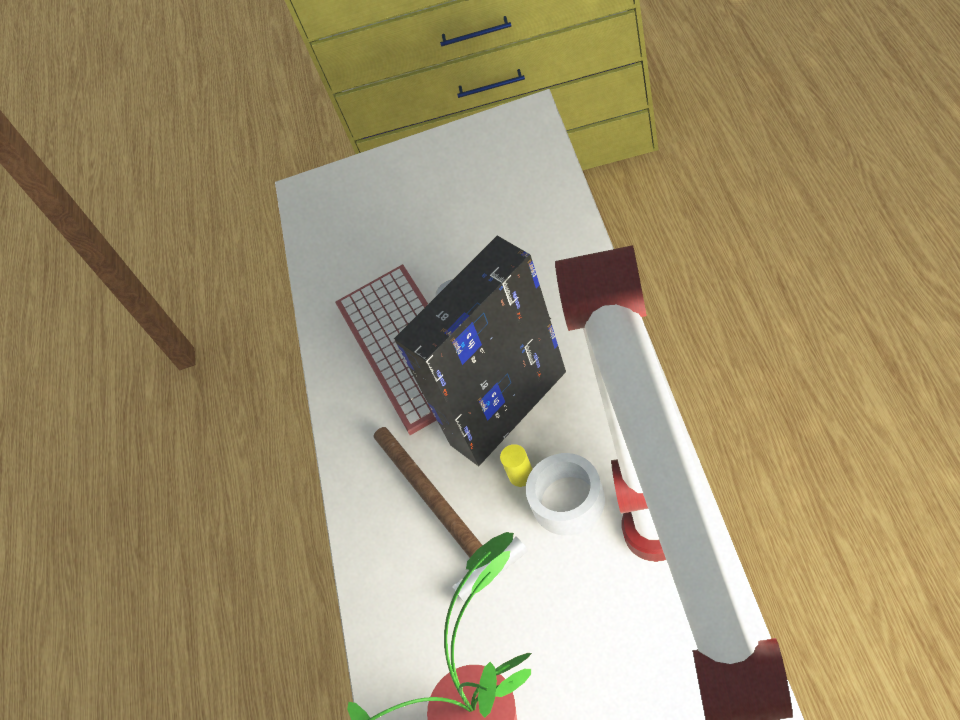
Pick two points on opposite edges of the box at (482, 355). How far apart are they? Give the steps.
True span ≈ 21.4 cm
Edge pixels: (431, 407), (542, 296)
Span in pixels = √((542 - 431)² + (407 - 296)²) = 157 px
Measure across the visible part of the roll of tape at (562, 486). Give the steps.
True span ≈ 11.2 cm
Edge pixels: (552, 455), (578, 533)
Span in pixels = √((578 - 552)² + (533 - 455)²) = 82 px
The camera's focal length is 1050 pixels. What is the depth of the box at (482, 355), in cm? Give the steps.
Distance from the camera = focal length · true span / span in pixels = 1050 · 21.4 / 157 = 143.1 cm
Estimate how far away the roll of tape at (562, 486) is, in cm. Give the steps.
Distance from the camera = focal length · true span / span in pixels = 1050 · 11.2 / 82 = 143.4 cm
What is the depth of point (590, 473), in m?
1.428
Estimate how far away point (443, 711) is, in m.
1.247
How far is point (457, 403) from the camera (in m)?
1.400
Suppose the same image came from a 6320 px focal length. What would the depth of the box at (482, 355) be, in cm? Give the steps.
Distance from the camera = focal length · true span / span in pixels = 6320 · 21.4 / 157 = 861.5 cm
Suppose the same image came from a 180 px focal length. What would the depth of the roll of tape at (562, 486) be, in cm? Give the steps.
Distance from the camera = focal length · true span / span in pixels = 180 · 11.2 / 82 = 24.6 cm
